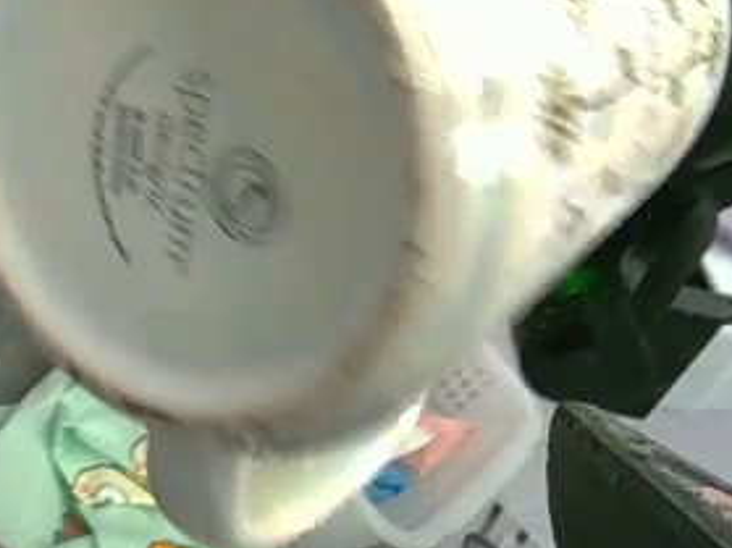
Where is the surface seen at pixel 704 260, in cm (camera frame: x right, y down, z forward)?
(12.0, -0.5, 42.6)

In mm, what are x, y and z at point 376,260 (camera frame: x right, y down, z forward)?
(1, -1, 130)

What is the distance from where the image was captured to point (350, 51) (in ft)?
0.401

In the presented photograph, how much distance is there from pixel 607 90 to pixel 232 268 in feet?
0.177

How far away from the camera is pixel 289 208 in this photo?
134mm

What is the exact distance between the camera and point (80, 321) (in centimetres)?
15.3

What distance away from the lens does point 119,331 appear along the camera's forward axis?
0.151 metres

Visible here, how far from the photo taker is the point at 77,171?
147mm

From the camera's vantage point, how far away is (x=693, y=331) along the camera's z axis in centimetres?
40.3

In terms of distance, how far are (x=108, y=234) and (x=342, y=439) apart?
0.134ft

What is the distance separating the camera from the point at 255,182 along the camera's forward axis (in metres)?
0.136

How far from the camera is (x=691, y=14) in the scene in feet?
0.601

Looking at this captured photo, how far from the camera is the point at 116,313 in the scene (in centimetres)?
15.0

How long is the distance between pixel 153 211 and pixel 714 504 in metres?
0.075

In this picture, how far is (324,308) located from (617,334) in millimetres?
266

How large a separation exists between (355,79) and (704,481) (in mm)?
54

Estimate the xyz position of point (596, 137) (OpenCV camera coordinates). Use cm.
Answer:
(2.9, -1.7, 14.9)
